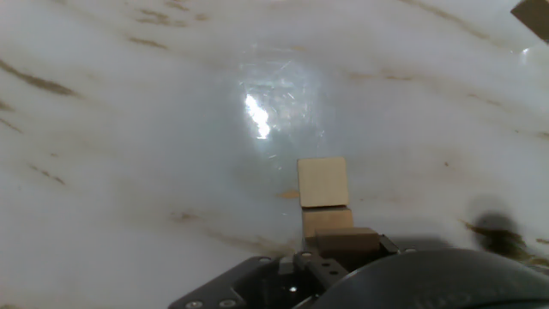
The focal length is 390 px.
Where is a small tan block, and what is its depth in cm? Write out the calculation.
Pixel: (321, 171)
Edges: (298, 183), (346, 180)
Size in pixels = sqrt((346 - 298)^2 + (183 - 180)^2) = 48 px
Real size: about 2.9 cm
Distance from the camera = focal length * real size / size in pixels = 390 * 2.9 / 48 = 23.6 cm
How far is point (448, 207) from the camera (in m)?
0.260
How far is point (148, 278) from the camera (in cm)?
26.5
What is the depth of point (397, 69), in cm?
26.5
